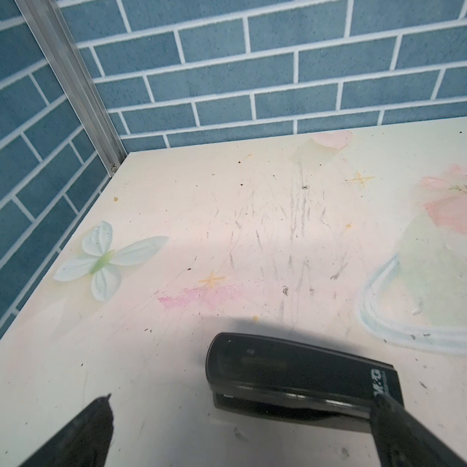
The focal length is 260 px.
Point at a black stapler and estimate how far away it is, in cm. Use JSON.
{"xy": [273, 378], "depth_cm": 13.1}
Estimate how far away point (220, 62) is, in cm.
34.7
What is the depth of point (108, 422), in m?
0.090
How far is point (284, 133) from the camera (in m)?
0.407
